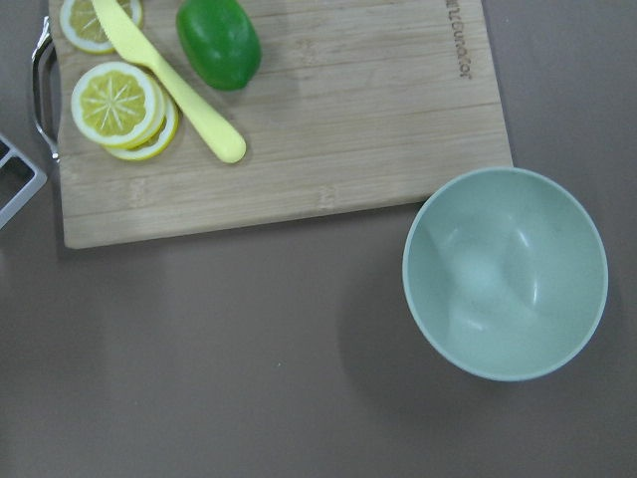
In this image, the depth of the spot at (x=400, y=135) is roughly 35.3 cm.
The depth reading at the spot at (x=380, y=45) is 36.2 cm.
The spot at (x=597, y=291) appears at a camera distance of 31.5 cm.
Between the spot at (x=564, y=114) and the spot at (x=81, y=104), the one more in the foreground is the spot at (x=81, y=104).
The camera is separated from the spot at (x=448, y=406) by 34.1 cm.
